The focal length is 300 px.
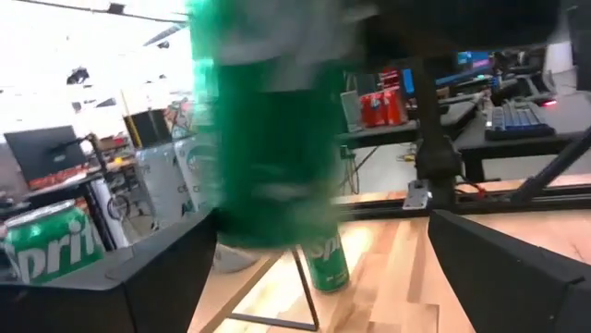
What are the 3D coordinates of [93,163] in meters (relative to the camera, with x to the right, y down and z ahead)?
(-2.092, -0.061, 3.035)

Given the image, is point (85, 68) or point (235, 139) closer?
point (235, 139)

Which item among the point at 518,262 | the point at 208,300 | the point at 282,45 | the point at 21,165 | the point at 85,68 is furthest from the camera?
the point at 85,68

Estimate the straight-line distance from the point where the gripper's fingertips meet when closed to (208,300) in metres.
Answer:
0.236

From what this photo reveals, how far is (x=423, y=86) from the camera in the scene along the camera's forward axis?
55.7 cm

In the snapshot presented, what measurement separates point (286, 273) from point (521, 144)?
722 mm

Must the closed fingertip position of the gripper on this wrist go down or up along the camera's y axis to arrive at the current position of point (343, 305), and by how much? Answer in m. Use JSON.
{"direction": "down", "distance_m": 0.187}

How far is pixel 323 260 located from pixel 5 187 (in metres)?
3.297

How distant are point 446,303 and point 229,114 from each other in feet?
1.404

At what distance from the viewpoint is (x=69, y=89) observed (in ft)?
13.597

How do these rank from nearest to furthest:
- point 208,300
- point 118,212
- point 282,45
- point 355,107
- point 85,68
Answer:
point 282,45 < point 208,300 < point 355,107 < point 118,212 < point 85,68

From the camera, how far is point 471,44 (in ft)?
0.416

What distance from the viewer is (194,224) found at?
0.288ft

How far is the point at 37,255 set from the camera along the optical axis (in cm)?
25.9

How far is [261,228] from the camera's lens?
0.332 ft

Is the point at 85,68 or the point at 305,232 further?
the point at 85,68

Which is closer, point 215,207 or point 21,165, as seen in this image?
point 215,207

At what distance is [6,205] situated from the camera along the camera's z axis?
8.021 feet

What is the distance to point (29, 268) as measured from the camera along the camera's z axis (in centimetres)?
26.0

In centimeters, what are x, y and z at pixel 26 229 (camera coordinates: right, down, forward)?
(-23.8, 5.3, 25.9)

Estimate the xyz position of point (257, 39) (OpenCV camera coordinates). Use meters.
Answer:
(-0.012, -0.039, 0.090)

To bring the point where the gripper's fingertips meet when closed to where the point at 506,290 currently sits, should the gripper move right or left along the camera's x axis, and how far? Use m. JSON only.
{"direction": "right", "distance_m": 0.041}

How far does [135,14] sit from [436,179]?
10.748ft

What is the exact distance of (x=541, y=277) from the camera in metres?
0.063

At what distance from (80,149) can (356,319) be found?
11.100 ft

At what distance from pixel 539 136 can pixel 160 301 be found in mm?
992

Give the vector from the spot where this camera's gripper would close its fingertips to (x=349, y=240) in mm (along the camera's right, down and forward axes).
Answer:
(101, 134, 539)
